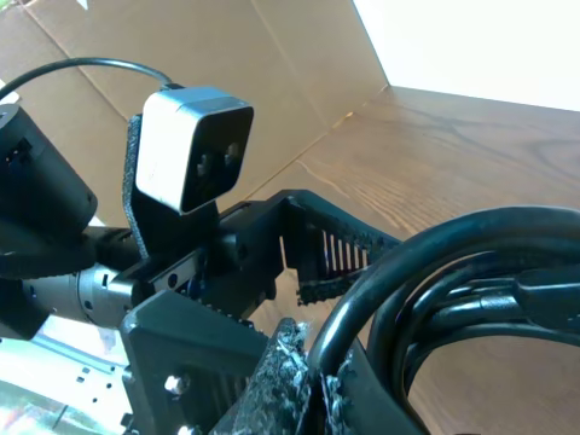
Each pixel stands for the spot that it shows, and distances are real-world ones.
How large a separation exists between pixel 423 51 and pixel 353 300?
92.8cm

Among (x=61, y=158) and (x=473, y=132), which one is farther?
(x=473, y=132)

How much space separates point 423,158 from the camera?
30.34 inches

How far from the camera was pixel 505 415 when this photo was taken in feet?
1.299

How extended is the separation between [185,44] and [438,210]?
63.4 cm

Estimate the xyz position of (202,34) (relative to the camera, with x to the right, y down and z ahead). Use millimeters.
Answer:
(-191, -401, 860)

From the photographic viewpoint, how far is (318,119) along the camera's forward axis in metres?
1.044

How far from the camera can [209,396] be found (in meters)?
0.131

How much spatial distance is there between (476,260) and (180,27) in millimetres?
896

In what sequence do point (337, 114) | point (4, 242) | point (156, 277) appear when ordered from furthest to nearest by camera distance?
point (337, 114)
point (4, 242)
point (156, 277)

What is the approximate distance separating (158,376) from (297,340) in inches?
2.48

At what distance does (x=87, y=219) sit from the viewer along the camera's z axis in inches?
7.87

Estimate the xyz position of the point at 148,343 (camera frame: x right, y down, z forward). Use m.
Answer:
(-0.043, 0.039, 0.121)

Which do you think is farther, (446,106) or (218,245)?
(446,106)

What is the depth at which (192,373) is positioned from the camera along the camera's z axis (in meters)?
0.127

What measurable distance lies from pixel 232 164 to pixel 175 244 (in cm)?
4.5

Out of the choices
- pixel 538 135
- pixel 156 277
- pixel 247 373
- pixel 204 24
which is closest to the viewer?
pixel 247 373

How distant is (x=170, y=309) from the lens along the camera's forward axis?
12.8cm

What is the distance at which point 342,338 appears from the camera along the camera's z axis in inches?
3.03

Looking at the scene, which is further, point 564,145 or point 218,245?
point 564,145

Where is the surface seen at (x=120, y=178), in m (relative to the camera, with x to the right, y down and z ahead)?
(-0.385, -0.090, 0.902)

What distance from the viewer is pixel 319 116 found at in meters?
1.042

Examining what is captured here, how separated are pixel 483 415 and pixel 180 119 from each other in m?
0.436
